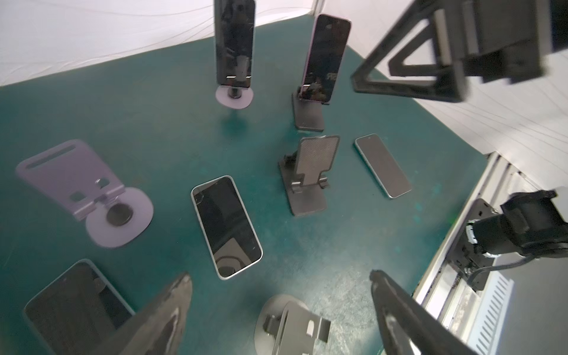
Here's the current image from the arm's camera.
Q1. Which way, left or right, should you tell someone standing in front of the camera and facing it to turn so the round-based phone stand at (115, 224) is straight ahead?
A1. right

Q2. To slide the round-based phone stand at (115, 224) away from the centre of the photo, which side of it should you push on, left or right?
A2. right

